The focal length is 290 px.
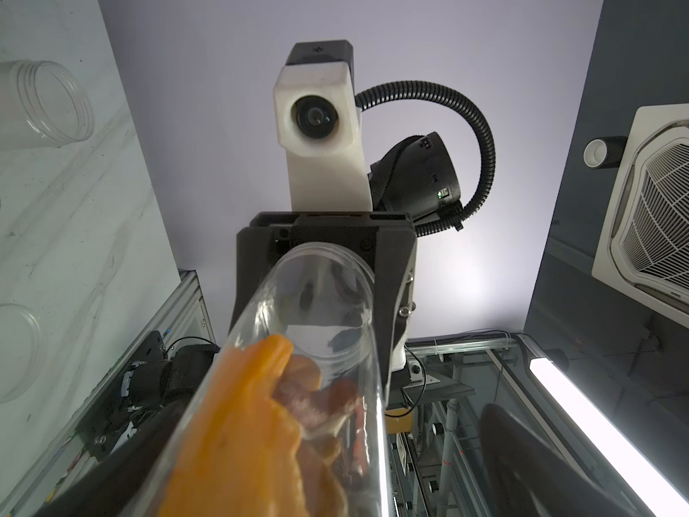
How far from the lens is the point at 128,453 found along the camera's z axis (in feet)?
0.230

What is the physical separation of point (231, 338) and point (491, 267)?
0.840 metres

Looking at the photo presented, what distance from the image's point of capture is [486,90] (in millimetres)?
632

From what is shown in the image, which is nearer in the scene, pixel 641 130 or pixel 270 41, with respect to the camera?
pixel 270 41

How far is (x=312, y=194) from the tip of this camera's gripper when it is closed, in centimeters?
11.4

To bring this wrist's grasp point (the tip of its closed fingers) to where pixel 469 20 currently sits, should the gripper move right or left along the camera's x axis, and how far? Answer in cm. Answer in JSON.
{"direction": "right", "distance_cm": 25.0}

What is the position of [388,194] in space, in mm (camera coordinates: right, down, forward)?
(36, -49, 238)

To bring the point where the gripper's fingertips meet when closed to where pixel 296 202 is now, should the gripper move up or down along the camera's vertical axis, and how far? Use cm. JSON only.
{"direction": "up", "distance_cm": 8.2}

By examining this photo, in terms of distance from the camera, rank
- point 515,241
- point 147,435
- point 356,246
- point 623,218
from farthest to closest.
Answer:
1. point 623,218
2. point 515,241
3. point 356,246
4. point 147,435

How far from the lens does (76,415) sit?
0.375 metres

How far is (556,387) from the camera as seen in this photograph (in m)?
0.722

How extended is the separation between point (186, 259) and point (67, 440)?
42.9 centimetres

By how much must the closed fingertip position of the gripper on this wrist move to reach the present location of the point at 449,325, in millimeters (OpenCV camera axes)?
(317, 139, 786)

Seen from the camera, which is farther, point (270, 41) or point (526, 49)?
point (526, 49)

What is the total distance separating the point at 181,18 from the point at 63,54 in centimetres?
22.7

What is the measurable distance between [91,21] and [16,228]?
0.354 m

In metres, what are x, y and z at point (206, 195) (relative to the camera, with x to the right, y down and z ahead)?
(-0.324, -0.138, 0.669)

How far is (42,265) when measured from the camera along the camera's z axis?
343 millimetres

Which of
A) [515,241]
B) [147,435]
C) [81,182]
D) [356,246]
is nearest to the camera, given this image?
[147,435]

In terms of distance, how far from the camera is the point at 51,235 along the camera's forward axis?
359mm

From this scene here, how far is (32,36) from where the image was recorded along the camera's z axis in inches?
13.83

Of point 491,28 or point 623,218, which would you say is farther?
point 623,218

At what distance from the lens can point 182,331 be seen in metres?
0.665

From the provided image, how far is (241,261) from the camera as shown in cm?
15.1

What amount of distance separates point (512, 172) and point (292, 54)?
2.385ft

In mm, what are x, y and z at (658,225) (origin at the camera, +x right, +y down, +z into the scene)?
(1623, -159, 1541)

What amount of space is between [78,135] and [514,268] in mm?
922
